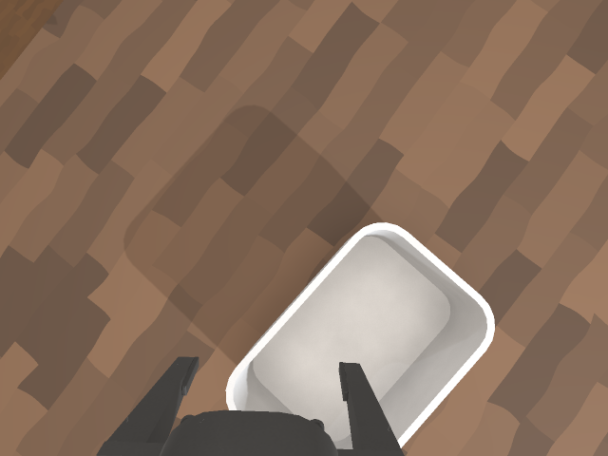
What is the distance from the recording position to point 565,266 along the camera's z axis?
354 millimetres

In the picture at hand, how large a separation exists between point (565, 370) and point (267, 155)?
0.321 m

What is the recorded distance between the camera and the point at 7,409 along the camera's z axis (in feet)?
1.205

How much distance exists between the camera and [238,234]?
0.370 meters

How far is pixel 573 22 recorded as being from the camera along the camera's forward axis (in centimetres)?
37.0

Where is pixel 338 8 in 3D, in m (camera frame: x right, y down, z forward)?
(0.033, -0.207, 0.382)

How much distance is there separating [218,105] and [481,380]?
13.40 inches

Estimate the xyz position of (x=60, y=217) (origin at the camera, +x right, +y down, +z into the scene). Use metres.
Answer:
(-0.228, -0.010, 0.379)

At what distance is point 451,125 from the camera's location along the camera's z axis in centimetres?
36.8

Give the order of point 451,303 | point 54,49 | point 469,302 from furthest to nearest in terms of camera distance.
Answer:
point 54,49 → point 451,303 → point 469,302

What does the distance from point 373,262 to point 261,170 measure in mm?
132

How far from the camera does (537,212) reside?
35.9 centimetres

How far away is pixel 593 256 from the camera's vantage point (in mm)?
354

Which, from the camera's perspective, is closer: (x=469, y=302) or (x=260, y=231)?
(x=469, y=302)

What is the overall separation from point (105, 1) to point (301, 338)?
37.1 cm

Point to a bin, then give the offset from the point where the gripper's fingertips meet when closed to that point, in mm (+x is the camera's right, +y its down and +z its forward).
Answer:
[372,327], offset (75, 28, 178)

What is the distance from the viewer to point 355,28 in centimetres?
38.0

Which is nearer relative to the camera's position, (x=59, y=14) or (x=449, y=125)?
(x=449, y=125)
